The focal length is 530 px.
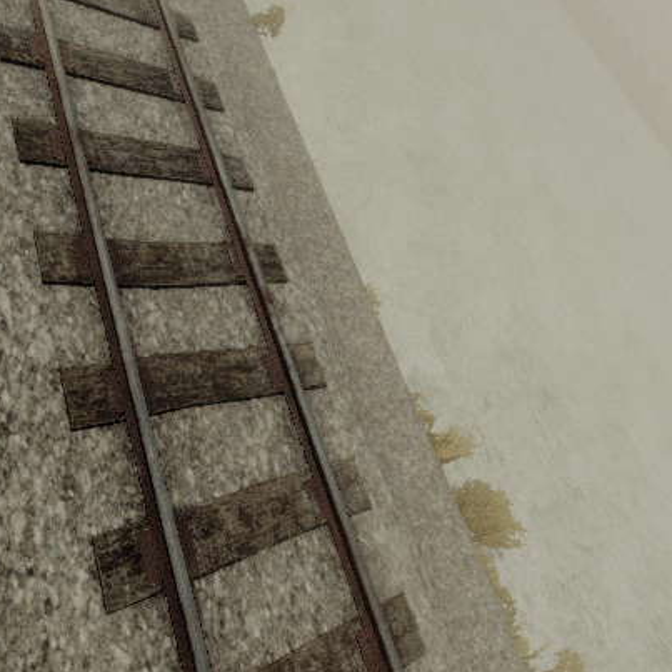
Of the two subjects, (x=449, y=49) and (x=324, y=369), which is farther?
(x=449, y=49)

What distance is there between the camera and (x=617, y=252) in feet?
53.2

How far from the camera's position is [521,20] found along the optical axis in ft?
80.3

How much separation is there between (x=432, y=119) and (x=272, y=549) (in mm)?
12463

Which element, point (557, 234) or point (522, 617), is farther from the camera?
point (557, 234)

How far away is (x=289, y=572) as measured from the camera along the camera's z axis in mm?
4937

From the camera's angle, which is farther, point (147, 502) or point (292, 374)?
point (292, 374)

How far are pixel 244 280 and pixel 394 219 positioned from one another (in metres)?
5.33

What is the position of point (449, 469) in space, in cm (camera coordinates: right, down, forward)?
(174, 200, 796)

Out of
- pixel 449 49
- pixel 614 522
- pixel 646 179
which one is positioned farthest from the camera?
pixel 646 179

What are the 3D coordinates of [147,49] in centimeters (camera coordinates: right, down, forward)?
(-248, -386, 744)

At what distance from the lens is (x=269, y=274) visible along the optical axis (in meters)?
6.48

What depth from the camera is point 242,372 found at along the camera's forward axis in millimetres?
5641

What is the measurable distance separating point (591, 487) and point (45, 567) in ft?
28.4

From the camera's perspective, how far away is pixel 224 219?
663 cm

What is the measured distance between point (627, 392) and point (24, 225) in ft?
39.6

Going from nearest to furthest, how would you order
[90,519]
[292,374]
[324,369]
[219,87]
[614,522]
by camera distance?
1. [90,519]
2. [292,374]
3. [324,369]
4. [219,87]
5. [614,522]

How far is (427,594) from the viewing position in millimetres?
5556

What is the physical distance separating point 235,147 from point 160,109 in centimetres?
99

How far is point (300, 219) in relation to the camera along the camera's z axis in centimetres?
757

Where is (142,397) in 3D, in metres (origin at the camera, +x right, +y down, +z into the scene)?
(-1.60, 0.51, 4.82)

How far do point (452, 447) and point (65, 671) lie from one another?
15.1ft
